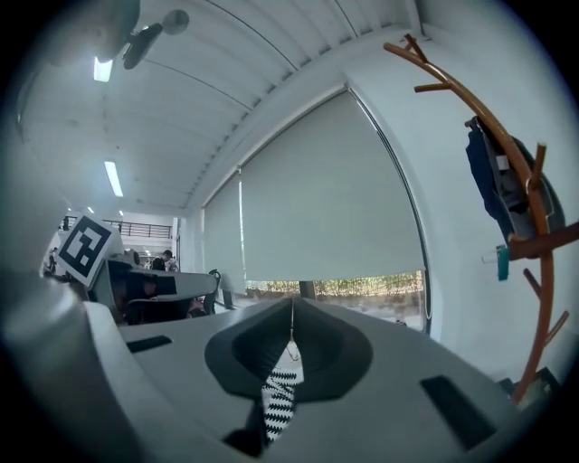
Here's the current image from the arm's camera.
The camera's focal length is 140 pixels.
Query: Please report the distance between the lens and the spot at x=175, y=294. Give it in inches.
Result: 4.2 inches
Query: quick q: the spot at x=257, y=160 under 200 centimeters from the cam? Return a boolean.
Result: true
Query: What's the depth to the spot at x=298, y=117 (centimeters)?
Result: 120.3 centimeters
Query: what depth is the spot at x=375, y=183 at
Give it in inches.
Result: 31.0 inches
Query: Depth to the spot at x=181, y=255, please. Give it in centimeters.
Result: 332.7 centimeters
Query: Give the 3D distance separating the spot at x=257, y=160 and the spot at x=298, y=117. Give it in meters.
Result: 0.728 meters
